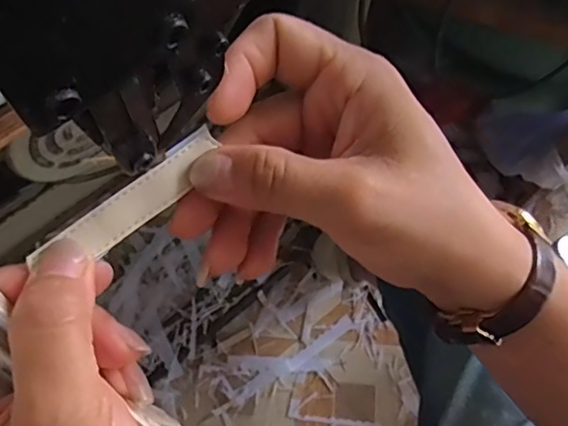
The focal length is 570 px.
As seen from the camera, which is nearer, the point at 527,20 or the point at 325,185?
the point at 325,185

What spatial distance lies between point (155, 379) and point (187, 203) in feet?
2.73

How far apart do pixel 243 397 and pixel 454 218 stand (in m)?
0.87

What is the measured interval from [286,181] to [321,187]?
0.01m

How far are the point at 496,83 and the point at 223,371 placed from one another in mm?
653

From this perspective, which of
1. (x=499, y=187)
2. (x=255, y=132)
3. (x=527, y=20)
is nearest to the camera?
(x=255, y=132)

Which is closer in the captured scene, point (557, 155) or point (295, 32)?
point (295, 32)

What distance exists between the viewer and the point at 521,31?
794 millimetres

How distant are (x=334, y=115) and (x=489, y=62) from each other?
75.3 centimetres

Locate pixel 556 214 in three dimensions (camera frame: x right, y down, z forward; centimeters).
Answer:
(53.7, 0.2, 113.2)

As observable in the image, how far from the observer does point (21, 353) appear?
15.9cm

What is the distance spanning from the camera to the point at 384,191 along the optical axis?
180 mm

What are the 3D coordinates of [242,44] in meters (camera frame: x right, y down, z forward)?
(-0.014, -0.057, 0.195)

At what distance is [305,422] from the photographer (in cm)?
98.3

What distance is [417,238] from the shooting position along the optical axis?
7.31 inches

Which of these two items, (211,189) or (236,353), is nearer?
(211,189)

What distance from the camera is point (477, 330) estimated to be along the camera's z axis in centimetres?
21.5

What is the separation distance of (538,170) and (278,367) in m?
0.54

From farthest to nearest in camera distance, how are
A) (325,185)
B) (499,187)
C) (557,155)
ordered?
(499,187) > (557,155) > (325,185)

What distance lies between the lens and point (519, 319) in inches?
8.40

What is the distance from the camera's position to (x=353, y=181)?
0.586 ft

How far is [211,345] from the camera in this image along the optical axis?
1.01 m

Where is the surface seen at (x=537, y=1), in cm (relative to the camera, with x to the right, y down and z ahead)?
(34.0, -28.3, 77.0)
